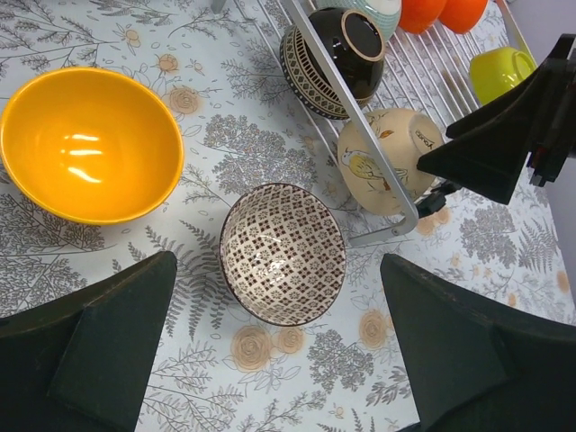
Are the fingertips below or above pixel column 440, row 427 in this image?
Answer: above
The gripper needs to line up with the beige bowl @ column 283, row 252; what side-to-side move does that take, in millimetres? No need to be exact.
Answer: right 3
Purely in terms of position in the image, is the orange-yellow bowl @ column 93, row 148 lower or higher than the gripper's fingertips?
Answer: higher
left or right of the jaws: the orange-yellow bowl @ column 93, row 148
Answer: left
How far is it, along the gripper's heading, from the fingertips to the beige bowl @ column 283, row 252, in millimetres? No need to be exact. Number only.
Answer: 110
